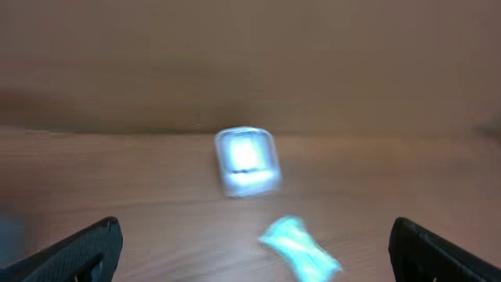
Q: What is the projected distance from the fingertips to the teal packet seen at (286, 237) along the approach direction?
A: about 30.2 centimetres
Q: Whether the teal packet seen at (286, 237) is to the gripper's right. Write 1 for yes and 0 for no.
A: 1
